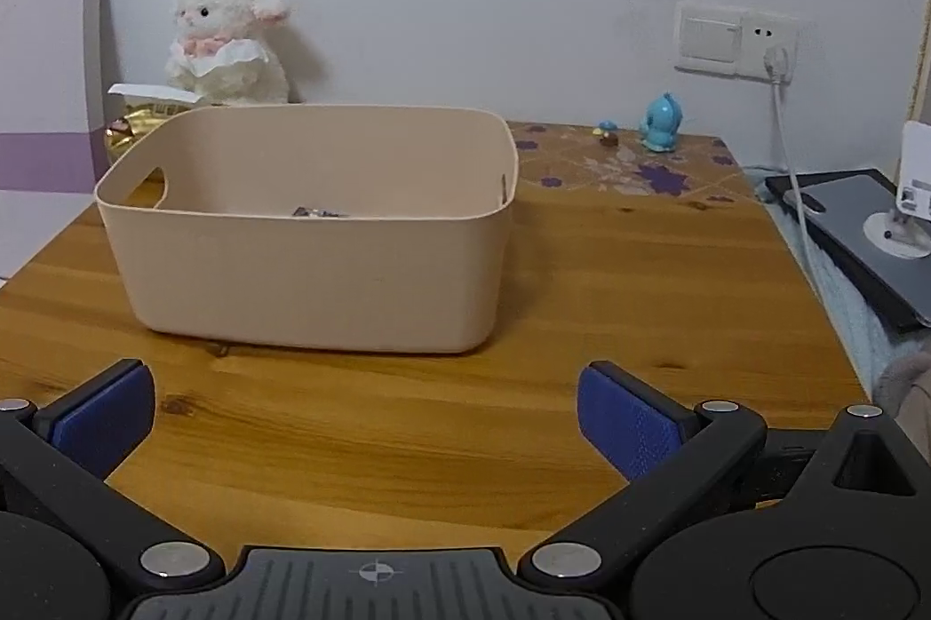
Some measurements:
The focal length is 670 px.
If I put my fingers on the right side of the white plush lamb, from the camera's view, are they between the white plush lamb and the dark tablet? yes
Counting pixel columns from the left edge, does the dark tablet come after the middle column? yes
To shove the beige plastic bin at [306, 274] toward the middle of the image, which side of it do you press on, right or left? left
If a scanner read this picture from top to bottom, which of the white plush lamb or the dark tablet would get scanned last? the dark tablet
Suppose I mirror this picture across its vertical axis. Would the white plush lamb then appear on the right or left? right
